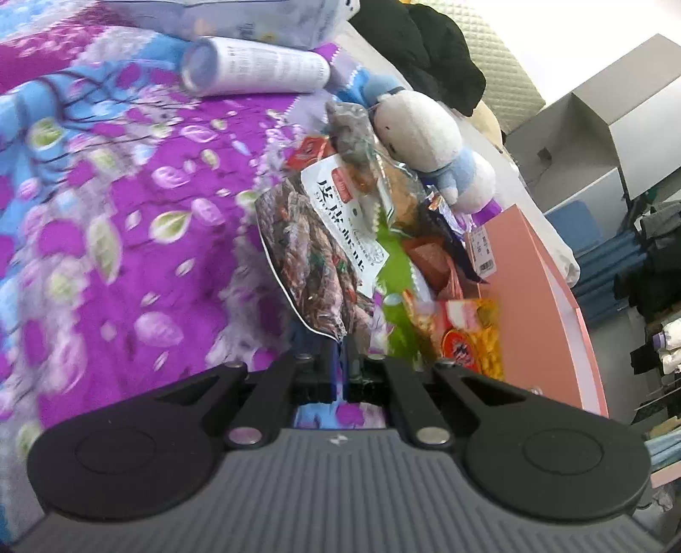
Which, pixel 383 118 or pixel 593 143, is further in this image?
pixel 593 143

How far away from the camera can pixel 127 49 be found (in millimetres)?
170

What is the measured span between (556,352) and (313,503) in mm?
298

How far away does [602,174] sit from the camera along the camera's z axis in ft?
4.950

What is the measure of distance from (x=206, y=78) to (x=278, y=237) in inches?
7.27

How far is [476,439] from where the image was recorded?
2.18 inches

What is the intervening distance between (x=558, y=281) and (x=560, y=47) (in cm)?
198.6

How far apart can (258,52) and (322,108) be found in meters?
0.145

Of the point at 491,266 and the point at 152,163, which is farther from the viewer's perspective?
the point at 491,266

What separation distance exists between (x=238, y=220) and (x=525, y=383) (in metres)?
0.291

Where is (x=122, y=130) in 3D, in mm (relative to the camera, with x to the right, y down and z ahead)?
(-140, -88, 157)

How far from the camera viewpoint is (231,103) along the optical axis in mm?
268

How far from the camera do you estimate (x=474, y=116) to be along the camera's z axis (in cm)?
107.0

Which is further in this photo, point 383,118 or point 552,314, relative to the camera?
point 383,118

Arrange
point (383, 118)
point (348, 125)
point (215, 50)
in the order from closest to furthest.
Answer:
1. point (215, 50)
2. point (348, 125)
3. point (383, 118)

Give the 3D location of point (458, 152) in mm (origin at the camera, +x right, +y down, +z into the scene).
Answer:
(173, -169, 424)

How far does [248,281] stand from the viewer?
0.602 feet

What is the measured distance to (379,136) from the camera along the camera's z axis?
44.0 cm

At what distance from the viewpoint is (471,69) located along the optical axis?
0.737 m

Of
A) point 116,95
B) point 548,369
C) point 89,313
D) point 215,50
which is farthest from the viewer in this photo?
point 548,369

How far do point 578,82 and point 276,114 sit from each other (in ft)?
7.824

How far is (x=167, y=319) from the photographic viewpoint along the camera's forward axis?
0.464 ft

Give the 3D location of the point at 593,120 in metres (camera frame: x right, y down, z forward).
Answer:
(1.655, -0.964, 1.415)
